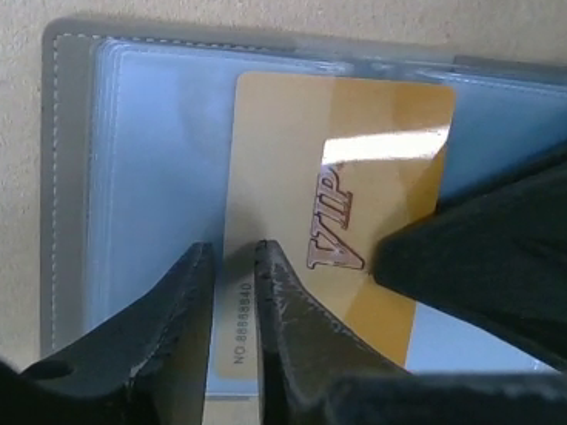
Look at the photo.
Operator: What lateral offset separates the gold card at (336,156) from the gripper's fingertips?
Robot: right: 2.6 cm
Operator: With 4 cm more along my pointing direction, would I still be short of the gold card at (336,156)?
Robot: no
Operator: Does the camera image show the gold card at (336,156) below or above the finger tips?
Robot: above
